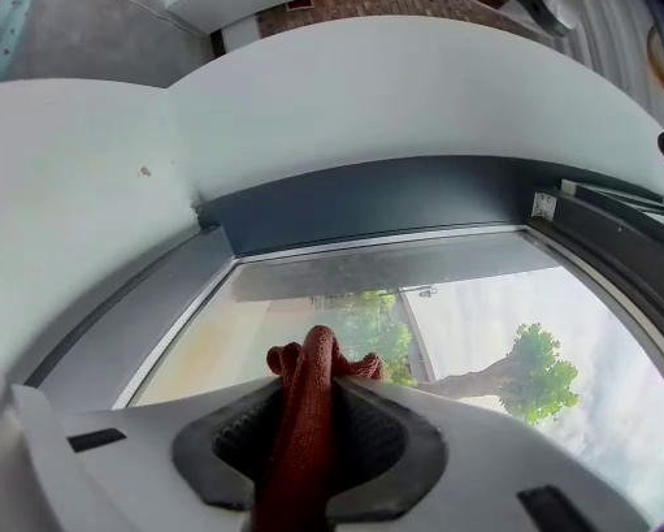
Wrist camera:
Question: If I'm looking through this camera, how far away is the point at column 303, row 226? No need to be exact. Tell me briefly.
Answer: Approximately 32 cm.

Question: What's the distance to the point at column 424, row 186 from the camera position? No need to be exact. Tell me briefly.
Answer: Looks like 29 cm.

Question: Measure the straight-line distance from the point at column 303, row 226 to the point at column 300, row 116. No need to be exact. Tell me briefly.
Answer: Looks like 18 cm.

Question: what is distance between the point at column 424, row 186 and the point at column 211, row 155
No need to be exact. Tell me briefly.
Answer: roughly 37 cm

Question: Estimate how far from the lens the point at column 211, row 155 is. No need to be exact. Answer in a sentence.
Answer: The point at column 211, row 155 sits about 29 cm away.

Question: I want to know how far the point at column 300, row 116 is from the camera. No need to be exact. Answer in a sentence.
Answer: It's about 27 cm away.

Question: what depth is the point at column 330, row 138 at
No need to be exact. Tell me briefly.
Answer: Around 29 cm.

